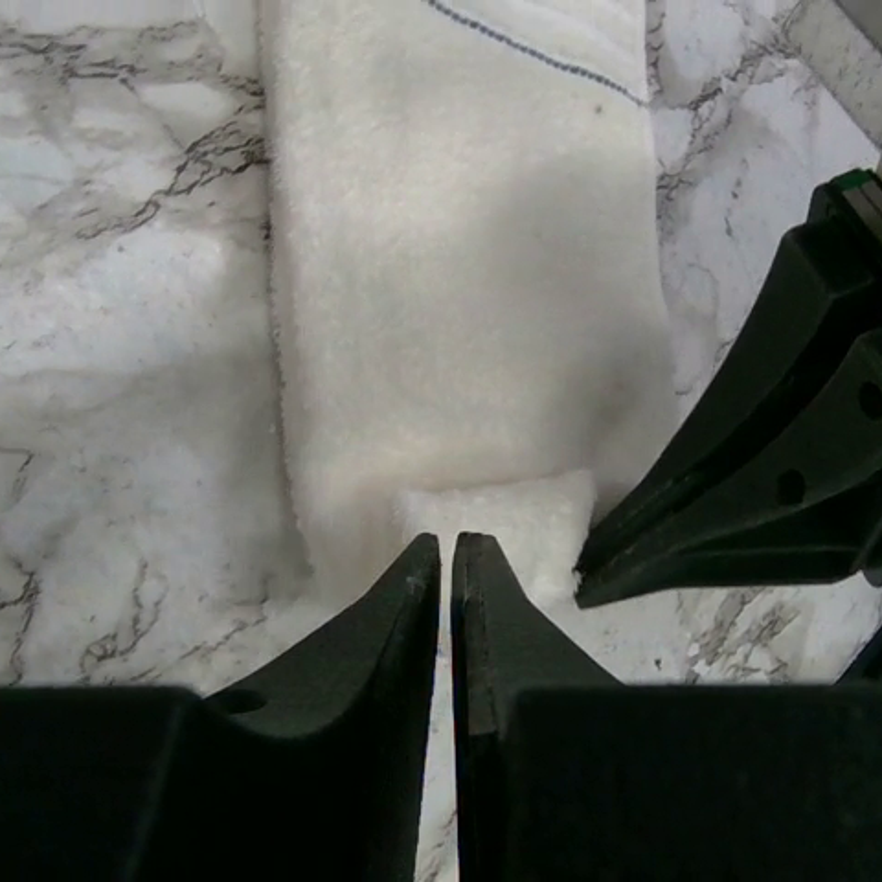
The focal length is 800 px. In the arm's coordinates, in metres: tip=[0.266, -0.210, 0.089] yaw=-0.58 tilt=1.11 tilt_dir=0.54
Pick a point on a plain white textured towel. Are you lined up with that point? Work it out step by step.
Plain white textured towel: pixel (471, 320)
Going straight down, the gripper lands at: (255, 536)
Error right in the picture ≈ 0.061 m
Error up in the picture ≈ 0.064 m
Picture right, in the arm's axes = (cos(yaw), sin(yaw)) = (cos(-0.58), sin(-0.58)) = (0.836, -0.548)
Picture up, in the arm's axes = (-sin(yaw), cos(yaw)) = (0.548, 0.836)
Move = error right × picture right + error up × picture up = 0.061 × (0.836, -0.548) + 0.064 × (0.548, 0.836) = (0.086, 0.020) m
New position = tip + move = (0.266, -0.210) + (0.086, 0.020) = (0.352, -0.190) m
Length of the move = √(0.086² + 0.020²) = 0.088 m
Lined up (within 0.02 m)? 0.088 ≥ 0.02, so no
